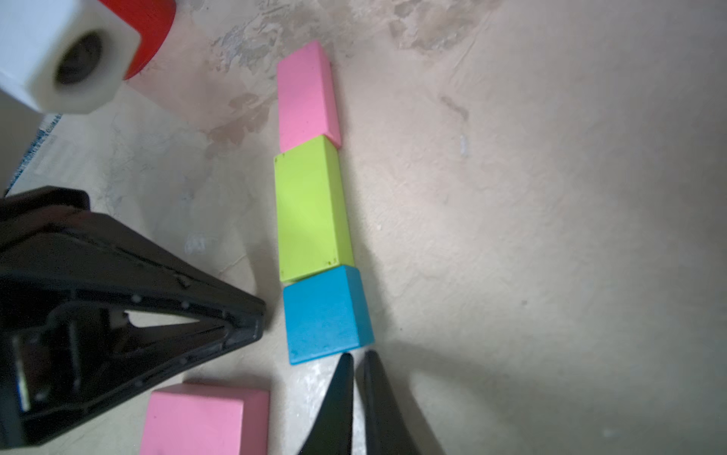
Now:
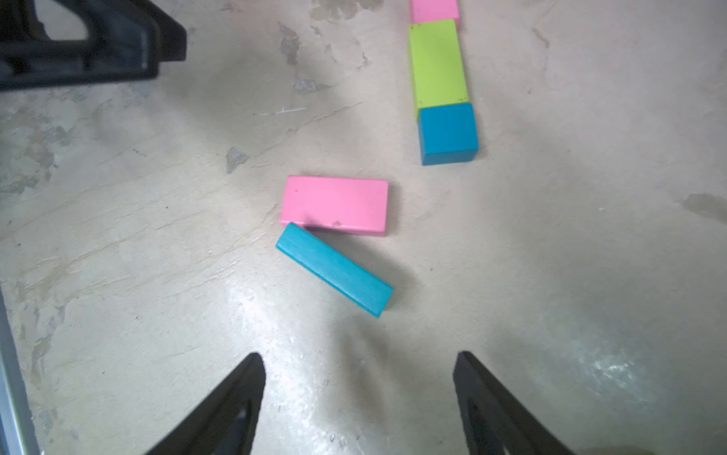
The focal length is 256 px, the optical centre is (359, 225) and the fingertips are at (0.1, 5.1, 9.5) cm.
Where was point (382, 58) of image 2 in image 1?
[265, 192]
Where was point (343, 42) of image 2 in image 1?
[230, 179]
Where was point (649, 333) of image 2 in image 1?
out of view
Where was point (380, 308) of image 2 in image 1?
out of view
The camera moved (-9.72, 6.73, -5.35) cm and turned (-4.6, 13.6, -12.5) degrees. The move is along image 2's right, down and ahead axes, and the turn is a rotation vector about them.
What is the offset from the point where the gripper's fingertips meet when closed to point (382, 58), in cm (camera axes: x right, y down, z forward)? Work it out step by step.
Match in image 1: (265, 192)
Lens distortion: small
Without the rotation = (265, 192) rotated by (4.6, -13.6, 12.5) degrees = (200, 136)
Shift in x = 200 − 382 = -182 px
Pixels from centre = 200 − 359 = -159 px
Depth = (focal length × move right − pixels from centre × move ahead) / shift = (256 × (-9.72) − (-159) × (-5.35)) / (-182) = (-2488.32 − 850.65) / (-182) = -3338.97 / (-182) = 18.3 cm
Right of the camera ≈ 1.7 cm
Down from the camera ≈ -11.1 cm
Offset = (right, down, depth) − fingertips = (1.7, -11.1, 18.3) − (0.1, 5.1, 9.5) = (1.6, -16.2, 8.8) cm
Would closing now pinch that exact spot? no
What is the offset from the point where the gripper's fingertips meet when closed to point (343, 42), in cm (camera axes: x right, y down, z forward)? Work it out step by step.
Match in image 1: (230, 179)
Lens distortion: small
Without the rotation = (230, 179) rotated by (4.6, -13.6, 12.5) degrees = (157, 108)
Shift in x = 157 − 343 = -186 px
Pixels from centre = 157 − 359 = -202 px
Depth = (focal length × move right − pixels from centre × move ahead) / shift = (256 × (-9.72) − (-202) × (-5.35)) / (-186) = (-2488.32 − 1080.7) / (-186) = -3569.02 / (-186) = 19.2 cm
Right of the camera ≈ -1.1 cm
Down from the camera ≈ -12.9 cm
Offset = (right, down, depth) − fingertips = (-1.1, -12.9, 19.2) − (0.1, 5.1, 9.5) = (-1.2, -18.0, 9.7) cm
Would closing now pinch that exact spot? no
